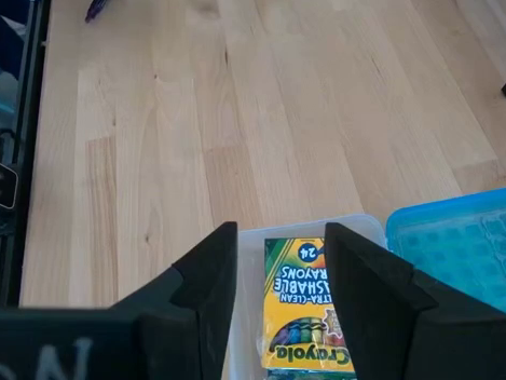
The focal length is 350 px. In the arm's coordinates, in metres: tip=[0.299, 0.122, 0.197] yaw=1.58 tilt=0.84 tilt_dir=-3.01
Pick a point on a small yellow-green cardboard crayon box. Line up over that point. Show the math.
Small yellow-green cardboard crayon box: at (302, 304)
Spot straight below the gripper: (290, 314)
Offset right in the picture ≈ 0.009 m
Offset up in the picture ≈ 0.007 m
Picture right, in the arm's axes = (cos(yaw), sin(yaw)) = (cos(1.58), sin(1.58)) = (-0.009, 1.000)
Picture up, in the arm's axes = (-sin(yaw), cos(yaw)) = (-1.000, -0.009)
Move = offset right × picture right + offset up × picture up = 0.009 × (-0.009, 1.000) + 0.007 × (-1.000, -0.009) = (-0.007, 0.009) m
Target = tip + move = (0.299, 0.122) + (-0.007, 0.009) = (0.292, 0.131) m
Distance to move = √((-0.007)² + 0.009²) = 0.011 m
Lined up before the move (within 0.02 m)? 0.011 < 0.02, so yes
